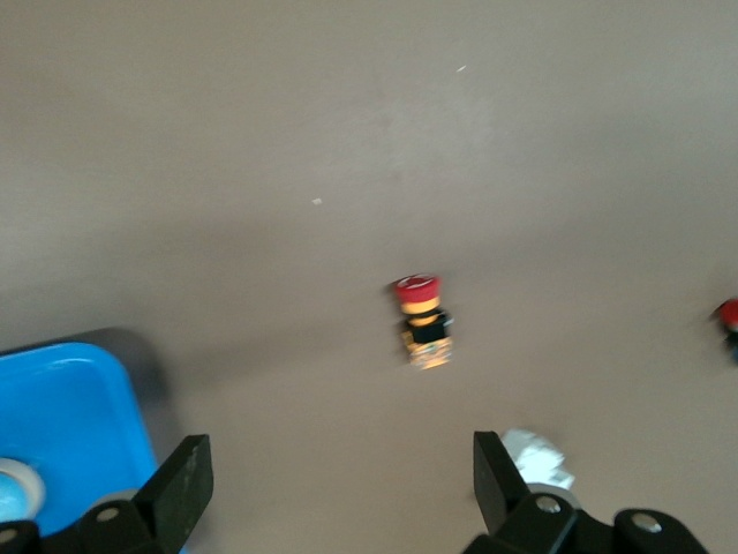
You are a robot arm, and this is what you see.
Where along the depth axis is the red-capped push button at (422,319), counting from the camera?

~384 mm

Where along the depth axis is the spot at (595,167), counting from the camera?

~419 mm

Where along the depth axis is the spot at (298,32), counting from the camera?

~349 mm

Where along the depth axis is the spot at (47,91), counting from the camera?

~324 mm

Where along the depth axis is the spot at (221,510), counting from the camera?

~410 mm

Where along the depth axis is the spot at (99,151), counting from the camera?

~337 mm

